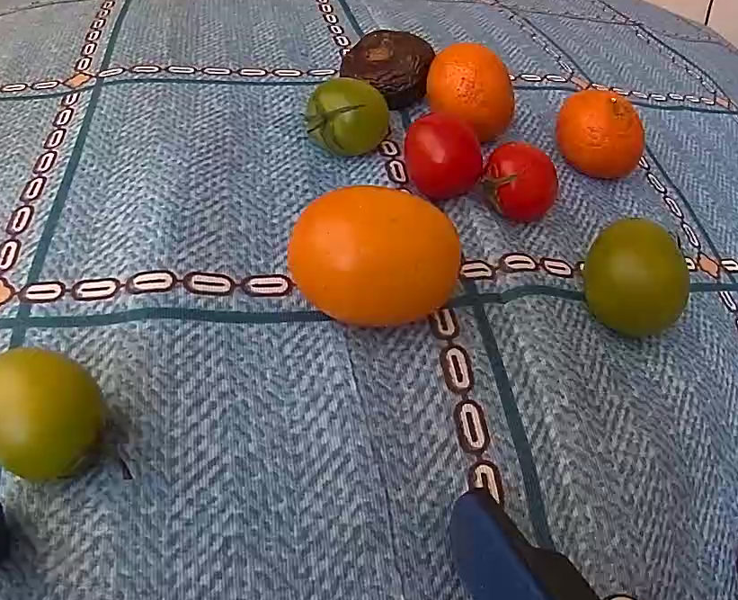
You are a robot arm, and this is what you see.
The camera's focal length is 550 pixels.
Input: At what distance from the camera does the surface at (255, 427) appear?
Output: approximately 122 mm
Input: What's the camera depth reading for the surface at (516, 465)?
Output: approximately 128 mm
Input: Can you measure the surface at (516, 465) to the surface at (632, 150)?
Output: approximately 143 mm
Input: At what distance from the camera does the surface at (81, 189) appear?
Output: approximately 164 mm
Input: is the surface at (510, 343) closer than 62 mm to the camera
Output: no
